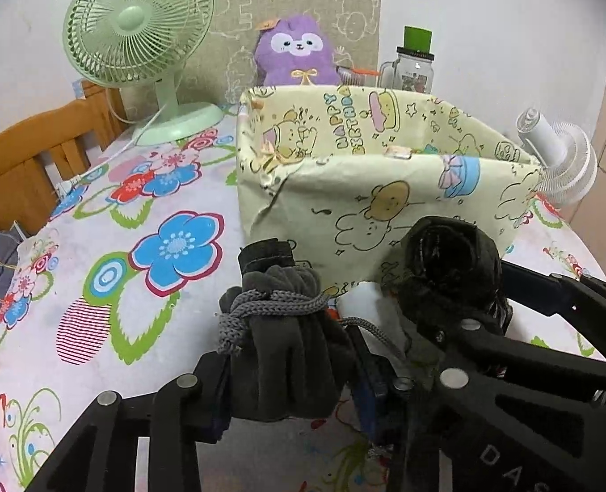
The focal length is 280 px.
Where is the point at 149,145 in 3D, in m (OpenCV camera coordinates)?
(-0.245, -0.164, 0.371)

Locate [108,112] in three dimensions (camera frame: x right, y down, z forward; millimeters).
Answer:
(-399, -286, 417)

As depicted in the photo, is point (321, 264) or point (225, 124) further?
point (225, 124)

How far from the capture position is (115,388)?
0.12 metres

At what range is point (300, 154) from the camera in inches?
9.75

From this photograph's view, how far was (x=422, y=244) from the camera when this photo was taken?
0.11 meters

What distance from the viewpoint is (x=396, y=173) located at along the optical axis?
10.5cm

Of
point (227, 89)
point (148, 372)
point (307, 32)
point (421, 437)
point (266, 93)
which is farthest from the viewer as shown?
point (227, 89)

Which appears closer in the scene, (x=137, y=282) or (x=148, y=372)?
(x=148, y=372)

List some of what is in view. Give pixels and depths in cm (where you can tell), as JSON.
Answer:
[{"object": "cream cartoon-print fabric box", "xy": [379, 197], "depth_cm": 11.2}, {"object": "wooden chair", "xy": [17, 170]}, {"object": "dark grey drawstring pouch", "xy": [285, 349], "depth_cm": 7.4}]

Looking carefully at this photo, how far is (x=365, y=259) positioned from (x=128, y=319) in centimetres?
16.0

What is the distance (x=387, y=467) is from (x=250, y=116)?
0.720ft

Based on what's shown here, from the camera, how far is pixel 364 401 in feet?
0.23

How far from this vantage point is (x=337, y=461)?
0.341 ft

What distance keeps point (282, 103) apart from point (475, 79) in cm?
64.6

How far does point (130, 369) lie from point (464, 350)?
173 mm

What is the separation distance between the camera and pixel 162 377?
13.2cm

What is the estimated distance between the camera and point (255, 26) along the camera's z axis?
40.9 cm
